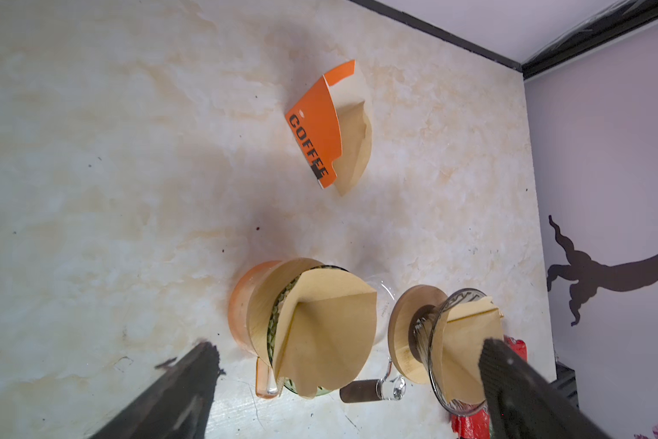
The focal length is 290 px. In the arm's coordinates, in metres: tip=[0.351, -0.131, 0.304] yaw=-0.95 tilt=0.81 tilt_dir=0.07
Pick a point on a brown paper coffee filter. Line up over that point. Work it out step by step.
Brown paper coffee filter: pixel (327, 354)
Going straight down, the gripper lands at: (225, 287)
Gap right in the image ≈ 0.072 m
Gap up in the image ≈ -0.048 m
Image right, in the arm's axes = (cos(yaw), sin(yaw)) = (cos(-0.95), sin(-0.95)) = (0.582, -0.813)
Image up, in the arm's axes = (-sin(yaw), cos(yaw)) = (0.813, 0.582)
Move = gap right × image right + gap up × image up = 0.072 × (0.582, -0.813) + (-0.048) × (0.813, 0.582) = (0.003, -0.086) m
Goal = tip + move = (0.351, -0.131) + (0.003, -0.086) = (0.354, -0.217) m
Length of the move = √(0.003² + (-0.086)²) = 0.086 m
Lined up already (within 0.02 m)? 0.086 ≥ 0.02, so no
